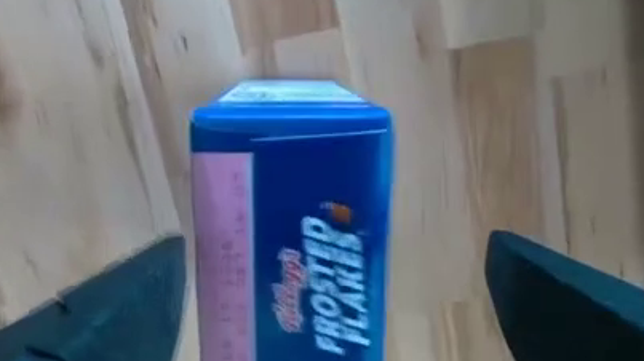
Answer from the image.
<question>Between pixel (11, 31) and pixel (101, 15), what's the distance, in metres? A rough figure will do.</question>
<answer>About 0.04 m, straight-line.</answer>
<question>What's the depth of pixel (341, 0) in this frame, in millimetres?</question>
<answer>216 mm, roughly.</answer>
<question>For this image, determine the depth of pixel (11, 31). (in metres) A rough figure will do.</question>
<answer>Roughly 0.21 m.</answer>
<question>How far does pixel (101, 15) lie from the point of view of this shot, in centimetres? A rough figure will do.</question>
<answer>I'd estimate 21 cm.</answer>
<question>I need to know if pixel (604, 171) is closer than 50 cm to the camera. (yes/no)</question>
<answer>Yes</answer>
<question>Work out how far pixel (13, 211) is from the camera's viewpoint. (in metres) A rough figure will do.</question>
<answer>0.22 m or so.</answer>
